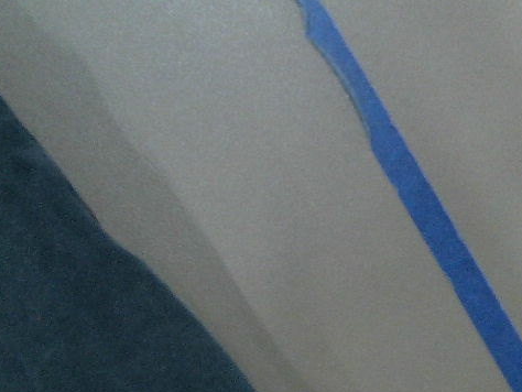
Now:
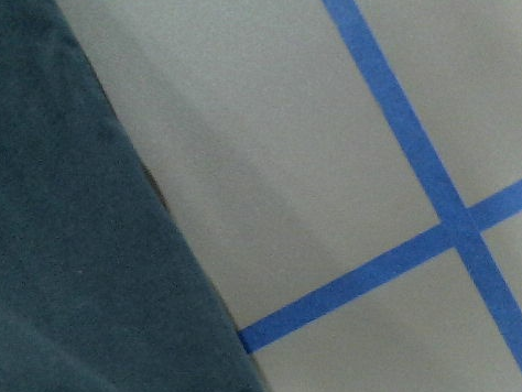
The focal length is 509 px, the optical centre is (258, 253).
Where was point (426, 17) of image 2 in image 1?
[503, 180]
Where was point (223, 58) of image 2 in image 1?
[264, 223]
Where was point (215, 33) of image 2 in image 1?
[255, 194]
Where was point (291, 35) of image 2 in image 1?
[344, 198]
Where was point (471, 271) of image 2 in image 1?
out of view
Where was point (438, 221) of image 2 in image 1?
out of view
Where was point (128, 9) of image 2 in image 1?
[154, 165]
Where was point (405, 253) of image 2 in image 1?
out of view
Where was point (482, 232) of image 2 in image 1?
out of view
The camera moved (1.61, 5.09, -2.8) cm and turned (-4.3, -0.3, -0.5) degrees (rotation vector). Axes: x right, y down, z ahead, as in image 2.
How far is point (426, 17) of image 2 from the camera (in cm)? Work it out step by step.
Same point in image 1: (503, 180)
Lens distortion: small
With the camera's turn undone = (503, 180) rotated by (4.3, 0.3, 0.5) degrees = (510, 142)
Disparity in y = 142 - 17 = 125 px
Pixels from centre = 142 - 253 = -111 px
Depth = (focal length × move down - pixels from centre × move ahead) / disparity = (509 × 5.09 - (-111) × (-2.8)) / 125 = (2590.81 - 310.8) / 125 = 2280.01 / 125 = 18.2 cm
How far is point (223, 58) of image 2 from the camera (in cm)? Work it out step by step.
Same point in image 1: (264, 223)
Lens distortion: small
With the camera's turn undone = (264, 223) rotated by (4.3, 0.3, 0.5) degrees = (267, 184)
Disparity in y = 184 - 58 = 126 px
Pixels from centre = 184 - 253 = -69 px
Depth = (focal length × move down - pixels from centre × move ahead) / disparity = (509 × 5.09 - (-69) × (-2.8)) / 126 = (2590.81 - 193.2) / 126 = 2397.61 / 126 = 19.0 cm
